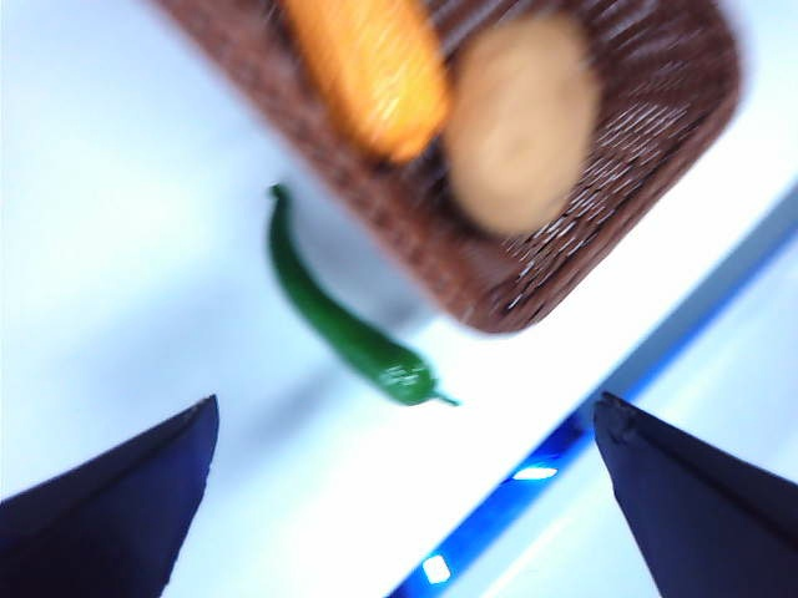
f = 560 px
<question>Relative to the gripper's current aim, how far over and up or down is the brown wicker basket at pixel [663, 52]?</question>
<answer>You point straight at the brown wicker basket after moving 13.8cm right and 8.9cm up.</answer>
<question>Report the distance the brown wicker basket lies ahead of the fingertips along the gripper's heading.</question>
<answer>In the gripper's forward direction, the gap from the tips to the brown wicker basket measures 23.1cm.</answer>
